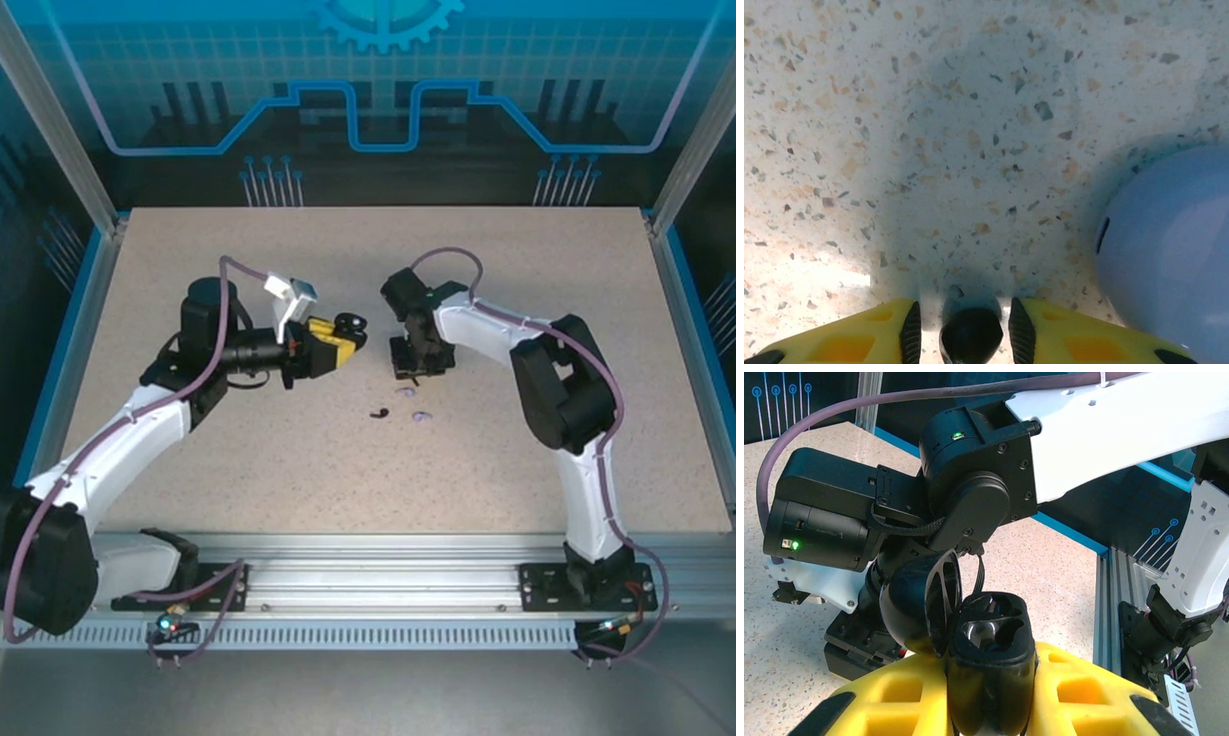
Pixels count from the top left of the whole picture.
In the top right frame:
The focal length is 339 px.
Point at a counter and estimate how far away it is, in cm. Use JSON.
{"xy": [942, 108], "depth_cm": 7.9}
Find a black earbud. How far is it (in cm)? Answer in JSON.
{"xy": [972, 337], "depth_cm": 8.7}
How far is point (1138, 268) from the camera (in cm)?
6.7
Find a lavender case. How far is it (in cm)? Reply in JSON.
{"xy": [1175, 255], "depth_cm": 6.5}
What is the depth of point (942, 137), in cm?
8.1
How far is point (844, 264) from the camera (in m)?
0.093
